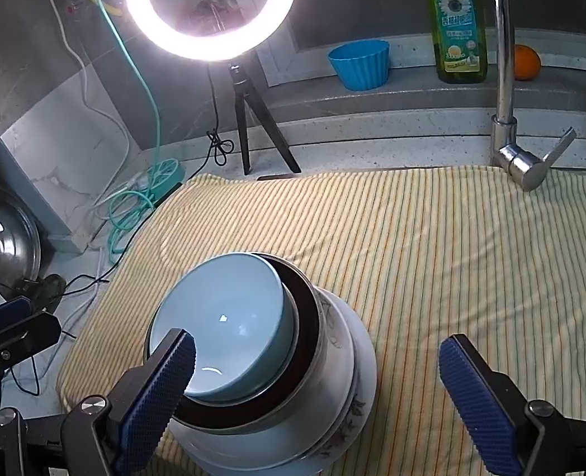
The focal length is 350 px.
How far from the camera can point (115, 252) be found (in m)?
0.611

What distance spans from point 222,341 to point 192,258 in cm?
26.4

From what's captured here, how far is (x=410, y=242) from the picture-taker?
367 millimetres

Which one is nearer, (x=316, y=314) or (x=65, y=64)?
(x=316, y=314)

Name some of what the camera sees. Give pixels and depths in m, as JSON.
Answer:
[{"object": "tap", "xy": [505, 94], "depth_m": 0.327}, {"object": "tripod", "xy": [242, 93], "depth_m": 0.515}, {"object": "striped yellow cloth", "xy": [537, 291], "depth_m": 0.271}, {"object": "dark brown bowl", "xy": [302, 336], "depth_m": 0.215}, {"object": "pale blue bowl", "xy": [223, 325], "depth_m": 0.236}]

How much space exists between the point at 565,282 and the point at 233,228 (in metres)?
0.421

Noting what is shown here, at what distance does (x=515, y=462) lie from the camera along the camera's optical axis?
2.12 inches

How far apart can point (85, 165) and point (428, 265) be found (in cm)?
72.8

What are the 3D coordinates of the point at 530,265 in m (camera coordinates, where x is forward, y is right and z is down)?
(0.294, 0.242, 0.028)

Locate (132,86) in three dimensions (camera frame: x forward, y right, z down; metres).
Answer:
(0.675, -0.371, -0.343)

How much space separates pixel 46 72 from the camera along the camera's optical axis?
1.774ft

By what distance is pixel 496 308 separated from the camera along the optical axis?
279 millimetres

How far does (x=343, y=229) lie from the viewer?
0.412 metres

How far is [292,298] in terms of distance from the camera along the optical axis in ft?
0.748

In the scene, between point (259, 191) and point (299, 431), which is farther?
point (259, 191)

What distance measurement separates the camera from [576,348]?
0.219m

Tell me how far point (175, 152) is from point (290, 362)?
696 millimetres

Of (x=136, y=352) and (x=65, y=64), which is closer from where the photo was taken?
(x=136, y=352)
